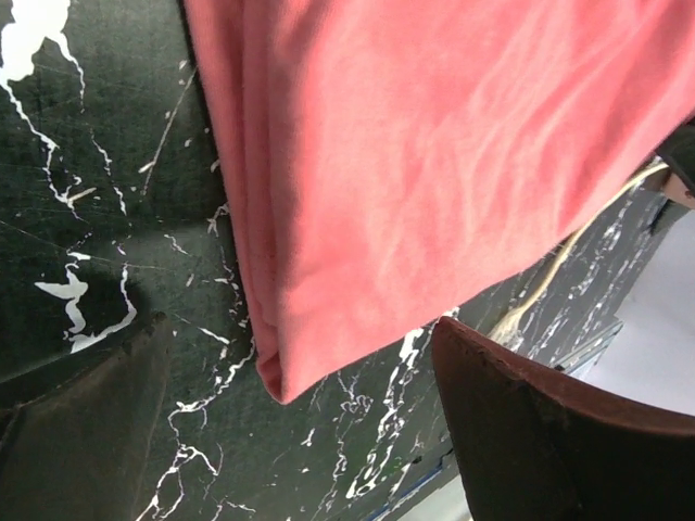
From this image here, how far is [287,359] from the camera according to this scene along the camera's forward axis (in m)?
0.171

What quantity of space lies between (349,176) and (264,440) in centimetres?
16.1

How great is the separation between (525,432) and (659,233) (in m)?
0.636

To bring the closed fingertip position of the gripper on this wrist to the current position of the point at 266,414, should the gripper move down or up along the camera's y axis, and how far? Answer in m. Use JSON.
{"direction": "down", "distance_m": 0.057}

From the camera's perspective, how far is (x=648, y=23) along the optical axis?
198 mm

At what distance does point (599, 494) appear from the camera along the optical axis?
67 millimetres

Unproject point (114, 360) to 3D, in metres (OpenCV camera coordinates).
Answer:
(-0.052, 0.022, 0.100)

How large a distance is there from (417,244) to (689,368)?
0.740m

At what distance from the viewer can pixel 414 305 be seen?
7.68 inches

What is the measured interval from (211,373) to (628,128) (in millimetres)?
208

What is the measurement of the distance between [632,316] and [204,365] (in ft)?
2.510

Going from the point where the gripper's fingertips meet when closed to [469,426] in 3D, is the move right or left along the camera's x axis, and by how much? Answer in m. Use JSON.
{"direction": "right", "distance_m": 0.045}

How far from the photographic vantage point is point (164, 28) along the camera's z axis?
0.109 meters

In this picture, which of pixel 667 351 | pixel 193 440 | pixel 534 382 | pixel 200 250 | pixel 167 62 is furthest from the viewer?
pixel 667 351

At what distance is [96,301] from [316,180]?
0.244 ft

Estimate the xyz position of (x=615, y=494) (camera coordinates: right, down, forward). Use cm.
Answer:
(3.5, 3.1, 6.4)

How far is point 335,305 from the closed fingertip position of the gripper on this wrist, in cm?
2.3

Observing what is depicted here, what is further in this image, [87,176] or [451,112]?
[451,112]

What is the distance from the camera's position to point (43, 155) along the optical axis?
0.342 feet

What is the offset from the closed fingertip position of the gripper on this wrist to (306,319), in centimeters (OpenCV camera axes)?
(0.1, 0.2, 1.7)

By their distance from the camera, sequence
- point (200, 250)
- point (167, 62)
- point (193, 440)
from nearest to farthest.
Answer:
point (167, 62), point (200, 250), point (193, 440)

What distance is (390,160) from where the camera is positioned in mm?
150

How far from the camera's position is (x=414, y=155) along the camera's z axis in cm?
15.7

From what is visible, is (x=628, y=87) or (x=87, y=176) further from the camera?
(x=628, y=87)

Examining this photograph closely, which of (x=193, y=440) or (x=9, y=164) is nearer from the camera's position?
(x=9, y=164)

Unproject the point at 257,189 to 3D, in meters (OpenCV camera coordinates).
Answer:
(-0.026, -0.021, 0.135)

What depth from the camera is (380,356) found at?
27.8cm
